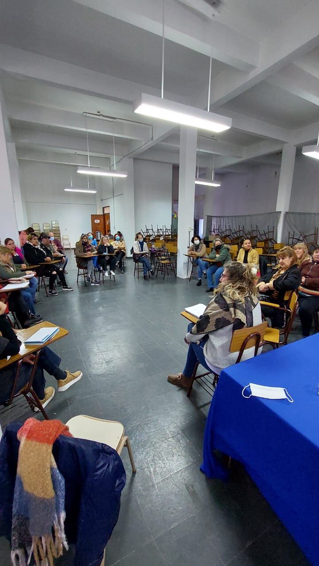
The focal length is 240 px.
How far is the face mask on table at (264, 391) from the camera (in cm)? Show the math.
Opposite edges: (241, 393), (292, 398)
Real size ≈ 23.3 cm
Size in the image = √((292 − 241)² + (398 − 393)²) = 51 px
Distance from the camera = focal length × real size ÷ size in the image = 240 × 23.3 ÷ 51 = 109.6 cm
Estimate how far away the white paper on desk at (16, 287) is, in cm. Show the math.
Opposite edges: (0, 289), (29, 284)
Real size ≈ 36.6 cm
Size in the image = √((29 − 0)² + (289 − 284)²) = 29 px
Distance from the camera = focal length × real size ÷ size in the image = 240 × 36.6 ÷ 29 = 302.9 cm
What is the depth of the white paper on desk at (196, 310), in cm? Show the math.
Opposite edges: (184, 308), (199, 317)
Real size ≈ 15.1 cm
Size in the image = √((199 − 184)² + (317 − 308)²) = 17 px
Distance from the camera = focal length × real size ÷ size in the image = 240 × 15.1 ÷ 17 = 213.2 cm
